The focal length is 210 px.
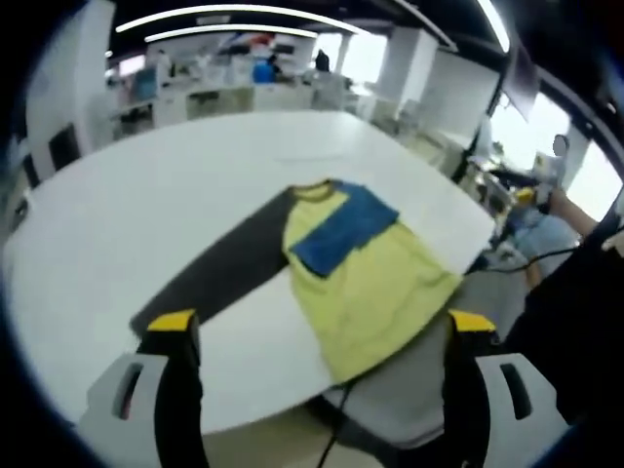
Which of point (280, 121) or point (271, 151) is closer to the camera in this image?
point (271, 151)

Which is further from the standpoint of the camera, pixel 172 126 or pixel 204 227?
pixel 172 126

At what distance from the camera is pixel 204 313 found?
269 millimetres

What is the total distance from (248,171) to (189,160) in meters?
0.225

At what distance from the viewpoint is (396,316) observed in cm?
32.9

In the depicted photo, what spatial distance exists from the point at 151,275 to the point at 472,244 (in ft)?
2.729

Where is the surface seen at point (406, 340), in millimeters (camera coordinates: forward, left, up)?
(298, -148, -193)

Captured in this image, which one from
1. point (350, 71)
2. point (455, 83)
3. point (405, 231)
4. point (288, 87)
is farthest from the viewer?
point (350, 71)

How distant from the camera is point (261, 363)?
24.1 centimetres

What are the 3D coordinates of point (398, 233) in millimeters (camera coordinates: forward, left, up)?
(481, -190, -12)

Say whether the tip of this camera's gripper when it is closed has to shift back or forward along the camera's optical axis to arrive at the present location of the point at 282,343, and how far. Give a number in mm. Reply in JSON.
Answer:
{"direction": "forward", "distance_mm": 144}

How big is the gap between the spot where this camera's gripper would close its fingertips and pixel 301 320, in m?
0.202

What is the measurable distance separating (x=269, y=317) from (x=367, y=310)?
0.162m

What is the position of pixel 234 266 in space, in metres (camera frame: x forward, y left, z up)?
(0.342, 0.151, -0.067)

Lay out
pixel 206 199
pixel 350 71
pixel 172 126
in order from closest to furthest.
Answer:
pixel 206 199
pixel 172 126
pixel 350 71

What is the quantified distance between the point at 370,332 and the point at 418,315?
0.111 metres

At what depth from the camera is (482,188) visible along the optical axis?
1.924 meters

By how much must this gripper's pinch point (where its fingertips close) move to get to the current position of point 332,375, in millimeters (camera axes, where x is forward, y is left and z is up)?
(120, -21, -161)

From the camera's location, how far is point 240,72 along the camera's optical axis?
5.781ft

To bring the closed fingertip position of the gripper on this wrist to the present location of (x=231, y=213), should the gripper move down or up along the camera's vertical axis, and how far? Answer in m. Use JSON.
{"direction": "up", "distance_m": 0.085}

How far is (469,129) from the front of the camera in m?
3.247

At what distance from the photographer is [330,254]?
1.289 ft

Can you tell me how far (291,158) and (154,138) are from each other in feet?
2.172

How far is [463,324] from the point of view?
7.8 centimetres

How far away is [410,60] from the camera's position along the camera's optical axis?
289.0cm

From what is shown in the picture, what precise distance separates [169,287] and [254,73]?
2.592 meters
